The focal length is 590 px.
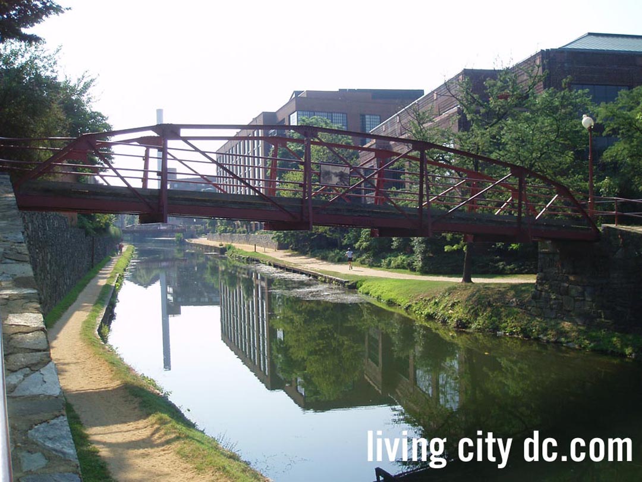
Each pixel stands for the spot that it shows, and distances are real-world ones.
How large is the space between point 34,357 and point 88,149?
738cm

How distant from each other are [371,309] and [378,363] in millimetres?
7712

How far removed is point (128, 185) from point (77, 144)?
1.18 metres

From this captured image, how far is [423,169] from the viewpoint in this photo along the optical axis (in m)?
14.0

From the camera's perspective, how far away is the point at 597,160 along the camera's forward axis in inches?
1142

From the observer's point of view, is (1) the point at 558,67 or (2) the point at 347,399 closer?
(2) the point at 347,399

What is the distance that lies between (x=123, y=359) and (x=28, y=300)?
374 inches

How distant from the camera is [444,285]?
22594 millimetres

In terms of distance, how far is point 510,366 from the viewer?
15164mm

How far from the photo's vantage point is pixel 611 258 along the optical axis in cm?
1634

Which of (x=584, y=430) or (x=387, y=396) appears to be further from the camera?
(x=387, y=396)

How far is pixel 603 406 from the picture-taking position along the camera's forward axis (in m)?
12.0

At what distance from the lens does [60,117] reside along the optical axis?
2030 centimetres

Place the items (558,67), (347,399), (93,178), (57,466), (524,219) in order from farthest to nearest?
(93,178)
(558,67)
(524,219)
(347,399)
(57,466)

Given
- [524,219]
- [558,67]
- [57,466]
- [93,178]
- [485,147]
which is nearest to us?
[57,466]

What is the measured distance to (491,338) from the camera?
59.1ft

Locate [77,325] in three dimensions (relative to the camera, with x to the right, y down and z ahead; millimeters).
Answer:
(-7087, 2449, 17234)

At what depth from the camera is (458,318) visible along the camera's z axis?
19.6 m

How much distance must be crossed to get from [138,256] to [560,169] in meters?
63.7

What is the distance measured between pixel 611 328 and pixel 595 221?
4.27 meters

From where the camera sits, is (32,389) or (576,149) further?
(576,149)

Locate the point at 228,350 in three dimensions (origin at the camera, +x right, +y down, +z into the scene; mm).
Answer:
(-2984, 3521, 19109)

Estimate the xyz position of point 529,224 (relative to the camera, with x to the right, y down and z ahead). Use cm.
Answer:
(563, -46, 1596)
